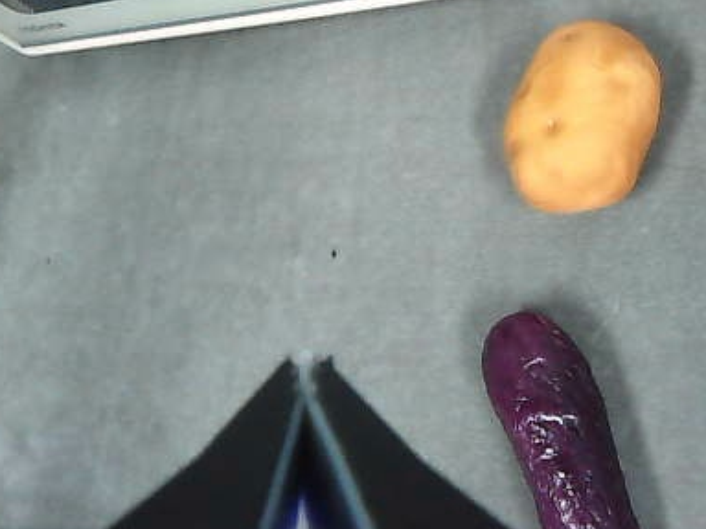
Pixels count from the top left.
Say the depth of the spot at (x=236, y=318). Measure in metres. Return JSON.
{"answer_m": 0.476}
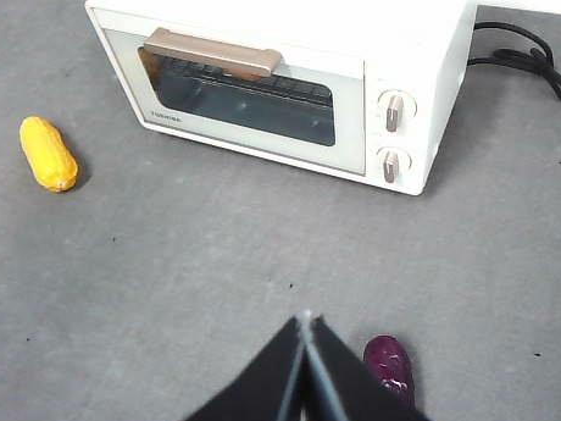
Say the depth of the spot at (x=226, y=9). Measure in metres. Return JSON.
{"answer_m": 0.539}
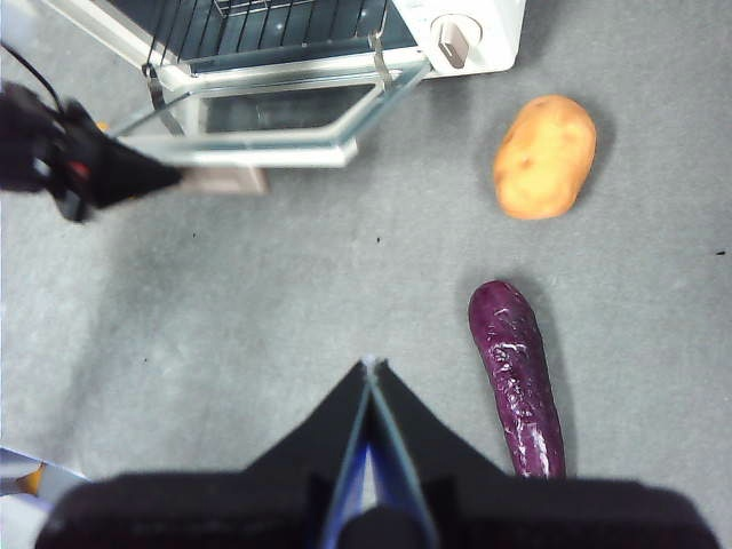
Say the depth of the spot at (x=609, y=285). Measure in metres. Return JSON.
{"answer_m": 0.361}
